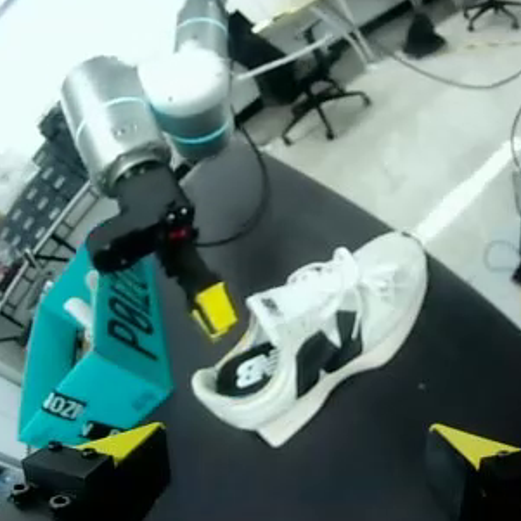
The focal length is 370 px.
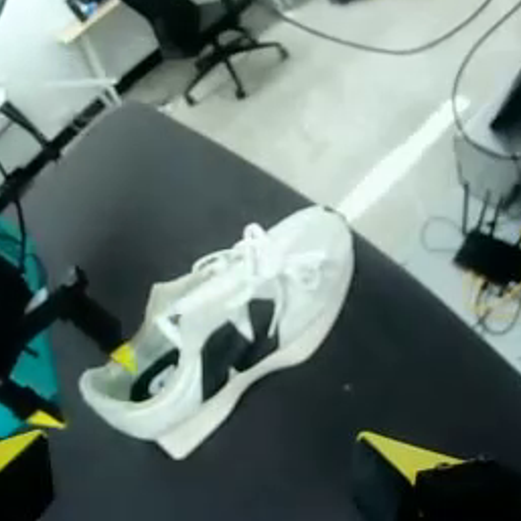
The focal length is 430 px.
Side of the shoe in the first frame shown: right.
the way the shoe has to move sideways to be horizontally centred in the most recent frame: right.
